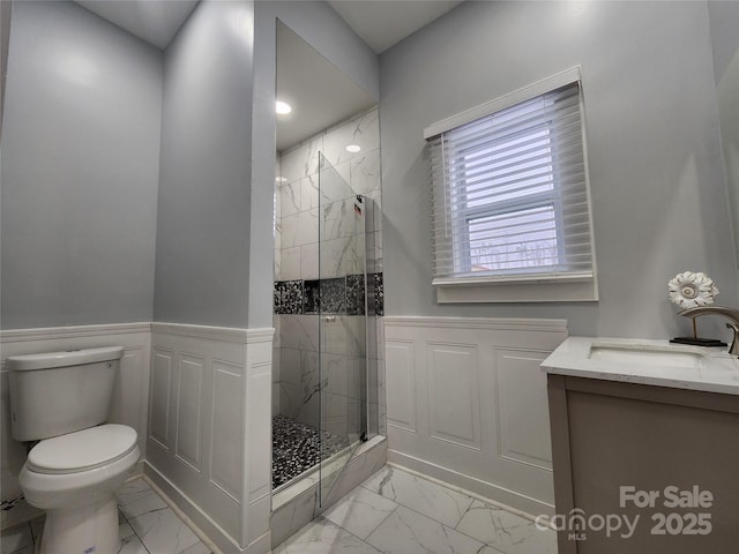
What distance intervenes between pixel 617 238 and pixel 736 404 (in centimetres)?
88

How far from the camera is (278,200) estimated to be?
2.96 metres

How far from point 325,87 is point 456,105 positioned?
0.89 meters

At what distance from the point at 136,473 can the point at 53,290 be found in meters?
1.19

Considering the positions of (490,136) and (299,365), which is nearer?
(490,136)

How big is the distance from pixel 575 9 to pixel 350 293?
1854 mm

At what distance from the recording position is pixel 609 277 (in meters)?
1.42

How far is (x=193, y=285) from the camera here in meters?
1.73

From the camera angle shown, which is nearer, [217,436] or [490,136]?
[217,436]

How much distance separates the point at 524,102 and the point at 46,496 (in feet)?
8.84

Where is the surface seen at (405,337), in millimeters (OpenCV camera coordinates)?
(236, 393, 2039)

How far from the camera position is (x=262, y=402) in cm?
138

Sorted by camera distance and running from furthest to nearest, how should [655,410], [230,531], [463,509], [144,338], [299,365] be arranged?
1. [299,365]
2. [144,338]
3. [463,509]
4. [230,531]
5. [655,410]

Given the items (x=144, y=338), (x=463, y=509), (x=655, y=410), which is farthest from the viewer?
(x=144, y=338)

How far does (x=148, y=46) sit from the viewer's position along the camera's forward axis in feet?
7.09

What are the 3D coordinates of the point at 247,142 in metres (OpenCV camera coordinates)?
(-0.56, -0.62, 1.44)

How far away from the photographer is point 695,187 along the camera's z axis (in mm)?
1251

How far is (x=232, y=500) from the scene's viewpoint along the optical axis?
1.33 metres

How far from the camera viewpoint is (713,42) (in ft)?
4.05

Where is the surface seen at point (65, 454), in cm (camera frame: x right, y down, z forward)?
(-126, 73, 130)

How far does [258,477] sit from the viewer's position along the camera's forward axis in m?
1.34

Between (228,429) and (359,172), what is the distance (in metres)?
1.81

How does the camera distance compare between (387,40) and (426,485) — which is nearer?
(426,485)
